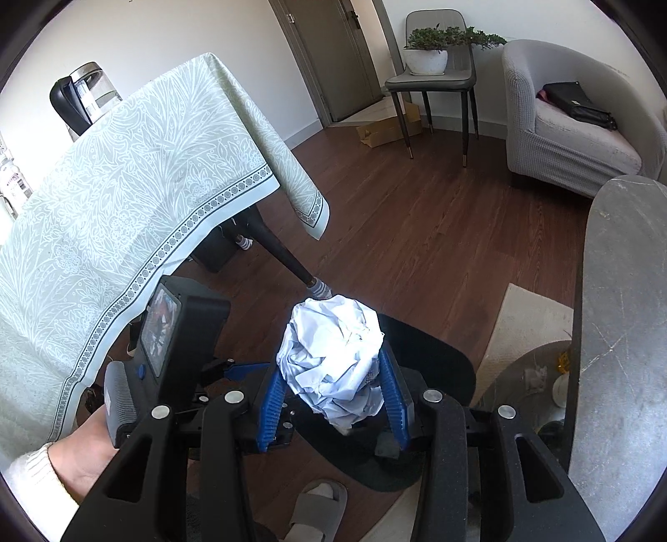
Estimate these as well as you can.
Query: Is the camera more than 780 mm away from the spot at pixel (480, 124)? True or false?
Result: true
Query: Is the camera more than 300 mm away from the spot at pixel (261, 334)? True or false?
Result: true
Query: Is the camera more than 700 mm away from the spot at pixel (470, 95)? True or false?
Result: true
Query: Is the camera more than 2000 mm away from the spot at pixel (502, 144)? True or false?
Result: false
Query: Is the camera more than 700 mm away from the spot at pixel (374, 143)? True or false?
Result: true
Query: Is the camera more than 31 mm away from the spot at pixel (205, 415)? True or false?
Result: true
